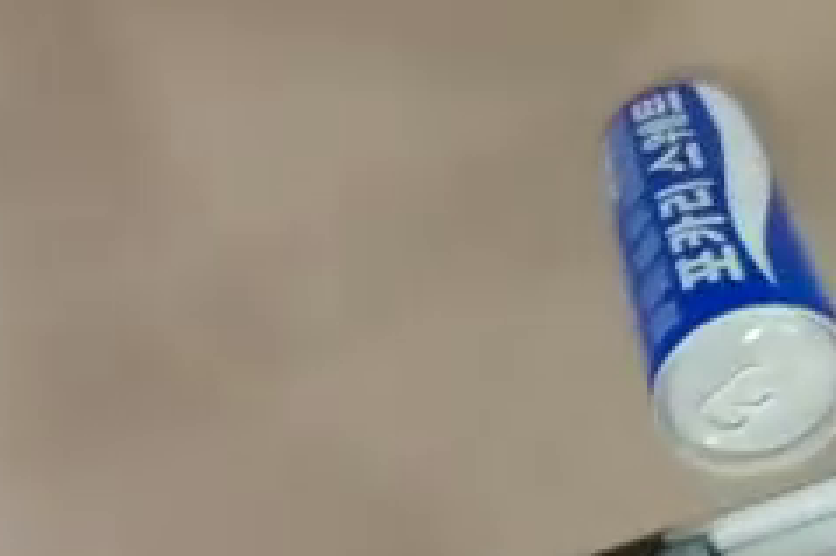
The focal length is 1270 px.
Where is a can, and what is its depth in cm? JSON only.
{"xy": [746, 351], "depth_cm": 30.7}
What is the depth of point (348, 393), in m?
0.466
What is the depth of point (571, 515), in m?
0.510
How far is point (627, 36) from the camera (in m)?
0.391
